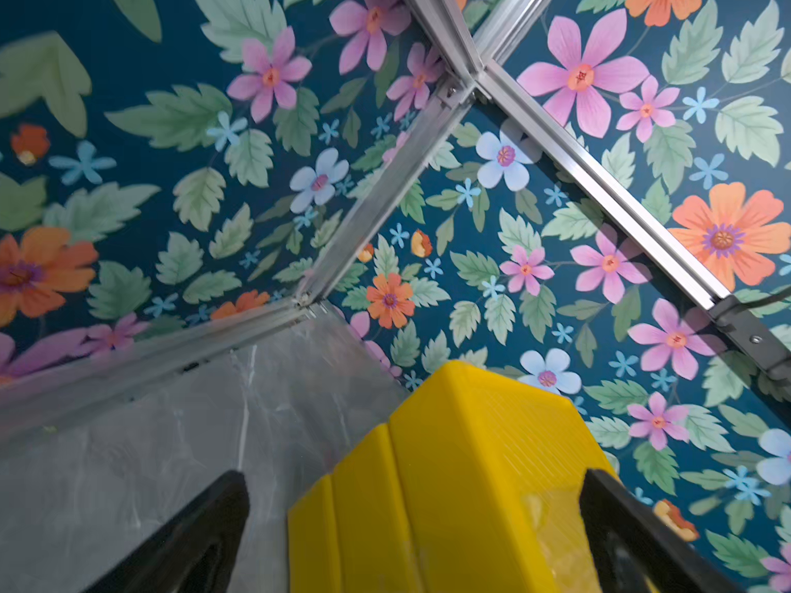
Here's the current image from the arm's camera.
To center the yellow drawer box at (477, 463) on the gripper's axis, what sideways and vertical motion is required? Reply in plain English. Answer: The sideways and vertical offset from the gripper's axis to the yellow drawer box at (477, 463) is 3.4 centimetres right and 9.1 centimetres down.
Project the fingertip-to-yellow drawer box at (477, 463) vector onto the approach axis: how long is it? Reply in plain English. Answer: The yellow drawer box at (477, 463) is 7.8 centimetres ahead.
